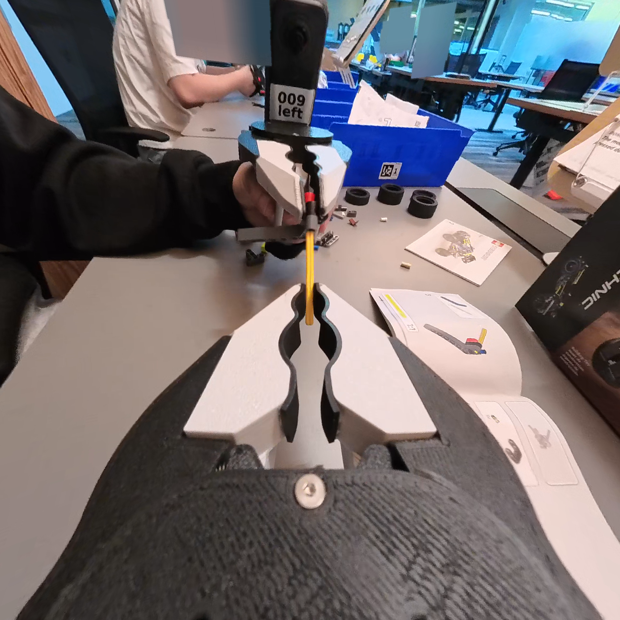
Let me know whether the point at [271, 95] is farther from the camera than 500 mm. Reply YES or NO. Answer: NO
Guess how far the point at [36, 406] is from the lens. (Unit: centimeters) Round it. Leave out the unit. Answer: 18
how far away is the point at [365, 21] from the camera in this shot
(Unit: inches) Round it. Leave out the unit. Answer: 40
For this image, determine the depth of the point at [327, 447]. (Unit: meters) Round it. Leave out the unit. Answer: 0.17
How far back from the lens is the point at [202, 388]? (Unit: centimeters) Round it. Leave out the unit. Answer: 7
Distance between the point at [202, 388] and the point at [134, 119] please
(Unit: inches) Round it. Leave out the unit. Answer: 55
